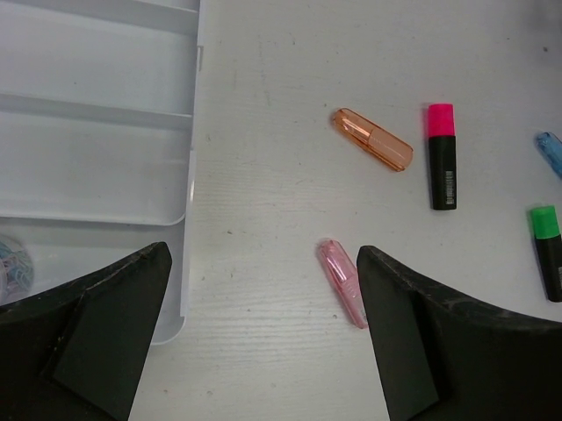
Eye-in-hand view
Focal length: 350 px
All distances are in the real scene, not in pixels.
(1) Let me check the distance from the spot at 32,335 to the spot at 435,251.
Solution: Roughly 34.6 cm.
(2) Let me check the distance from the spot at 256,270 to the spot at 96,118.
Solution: Roughly 17.4 cm.
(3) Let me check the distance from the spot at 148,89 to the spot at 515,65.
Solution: Roughly 39.3 cm.
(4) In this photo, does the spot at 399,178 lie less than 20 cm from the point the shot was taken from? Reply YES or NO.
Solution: NO.
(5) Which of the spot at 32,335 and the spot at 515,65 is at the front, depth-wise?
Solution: The spot at 32,335.
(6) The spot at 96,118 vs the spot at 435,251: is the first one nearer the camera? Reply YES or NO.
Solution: YES.
